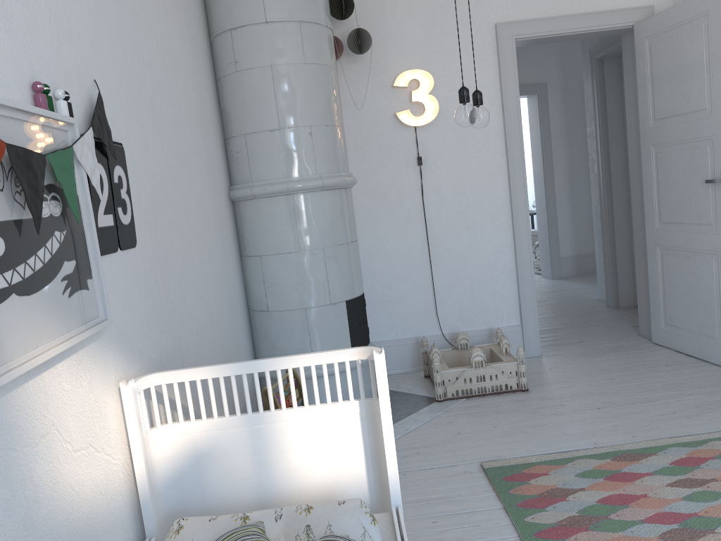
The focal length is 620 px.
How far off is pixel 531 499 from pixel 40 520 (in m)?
1.77

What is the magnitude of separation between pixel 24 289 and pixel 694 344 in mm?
3744

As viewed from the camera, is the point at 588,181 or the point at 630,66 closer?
the point at 630,66

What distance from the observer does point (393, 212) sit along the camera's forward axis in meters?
4.08

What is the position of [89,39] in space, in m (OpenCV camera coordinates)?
(-0.73, -0.64, 1.69)

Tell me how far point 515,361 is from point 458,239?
94cm

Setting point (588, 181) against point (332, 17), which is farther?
point (588, 181)

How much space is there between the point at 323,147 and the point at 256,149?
1.19 feet

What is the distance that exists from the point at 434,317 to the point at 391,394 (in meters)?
0.67

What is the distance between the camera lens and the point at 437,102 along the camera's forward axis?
13.0 ft

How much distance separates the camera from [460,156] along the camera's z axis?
4.05 meters

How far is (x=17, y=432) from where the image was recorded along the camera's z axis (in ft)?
3.63

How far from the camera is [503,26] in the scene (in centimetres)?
391

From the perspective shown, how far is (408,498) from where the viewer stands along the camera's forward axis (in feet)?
8.17

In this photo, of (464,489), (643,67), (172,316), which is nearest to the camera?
(172,316)

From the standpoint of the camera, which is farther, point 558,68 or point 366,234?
point 558,68

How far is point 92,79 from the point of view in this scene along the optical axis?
1.67 metres

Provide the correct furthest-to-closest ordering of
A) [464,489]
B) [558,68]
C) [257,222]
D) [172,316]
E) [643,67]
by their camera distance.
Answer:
[558,68] → [643,67] → [257,222] → [464,489] → [172,316]

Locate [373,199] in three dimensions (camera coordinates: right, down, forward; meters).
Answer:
(0.08, -0.49, 4.07)

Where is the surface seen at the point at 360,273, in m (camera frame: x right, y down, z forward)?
(0.00, -0.01, 3.73)

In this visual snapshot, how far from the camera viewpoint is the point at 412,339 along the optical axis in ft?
13.7

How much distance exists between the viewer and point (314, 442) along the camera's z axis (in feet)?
5.59

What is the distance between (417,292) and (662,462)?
6.40 ft
